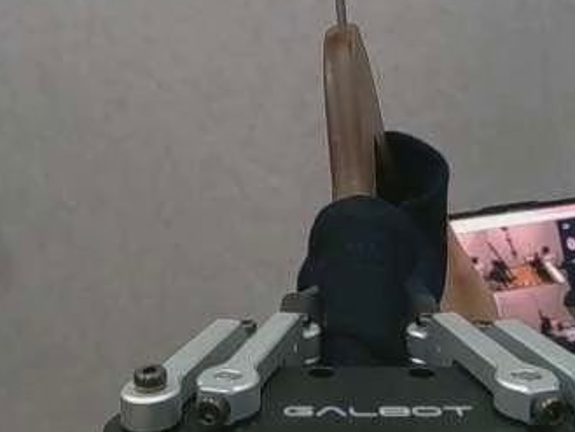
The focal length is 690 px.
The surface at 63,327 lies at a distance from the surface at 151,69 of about 0.48 meters.
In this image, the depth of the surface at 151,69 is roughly 1.19 meters.
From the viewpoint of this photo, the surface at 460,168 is 1.17 meters away.
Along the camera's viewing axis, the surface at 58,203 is 1.22 meters out.
